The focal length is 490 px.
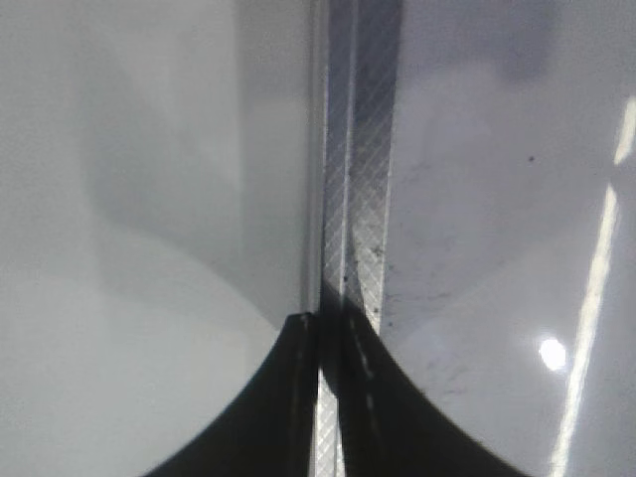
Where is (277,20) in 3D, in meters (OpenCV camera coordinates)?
(-0.009, -0.044, 0.107)

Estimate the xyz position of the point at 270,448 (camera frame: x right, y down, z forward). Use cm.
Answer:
(-0.6, 3.1, 6.6)

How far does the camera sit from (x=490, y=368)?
14.2 cm

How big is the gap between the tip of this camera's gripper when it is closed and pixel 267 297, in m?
0.025

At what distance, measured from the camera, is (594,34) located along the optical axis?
0.114m

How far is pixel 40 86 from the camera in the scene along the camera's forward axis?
104 millimetres

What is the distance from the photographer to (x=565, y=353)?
145mm

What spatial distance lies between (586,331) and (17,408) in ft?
0.520

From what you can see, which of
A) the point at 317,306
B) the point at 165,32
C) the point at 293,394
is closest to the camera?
the point at 293,394

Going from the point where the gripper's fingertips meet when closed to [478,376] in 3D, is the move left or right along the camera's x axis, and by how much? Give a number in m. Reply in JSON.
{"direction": "right", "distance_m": 0.044}

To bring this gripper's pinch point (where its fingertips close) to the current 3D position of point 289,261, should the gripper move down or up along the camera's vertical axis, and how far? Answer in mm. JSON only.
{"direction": "up", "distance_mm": 25}

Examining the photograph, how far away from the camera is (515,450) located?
6.08 inches

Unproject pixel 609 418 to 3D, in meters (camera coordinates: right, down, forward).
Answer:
(0.093, 0.063, 0.157)

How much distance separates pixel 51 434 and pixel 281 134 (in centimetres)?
10.3

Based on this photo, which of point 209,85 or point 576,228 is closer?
point 209,85

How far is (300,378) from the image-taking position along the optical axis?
0.286 ft

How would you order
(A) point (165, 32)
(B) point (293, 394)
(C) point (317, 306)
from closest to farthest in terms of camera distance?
(B) point (293, 394) < (A) point (165, 32) < (C) point (317, 306)

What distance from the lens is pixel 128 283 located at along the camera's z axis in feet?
0.402

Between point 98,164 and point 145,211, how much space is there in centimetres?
1.5

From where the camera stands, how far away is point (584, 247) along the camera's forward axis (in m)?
0.134

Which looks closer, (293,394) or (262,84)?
(293,394)

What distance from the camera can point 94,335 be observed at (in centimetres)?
12.6

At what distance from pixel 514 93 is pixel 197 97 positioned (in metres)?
0.073

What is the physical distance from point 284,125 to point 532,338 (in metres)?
0.092

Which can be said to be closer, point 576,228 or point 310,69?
point 310,69

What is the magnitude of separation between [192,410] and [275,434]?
0.078 m

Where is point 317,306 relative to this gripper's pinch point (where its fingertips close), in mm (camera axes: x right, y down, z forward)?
(-3, -14, 6)
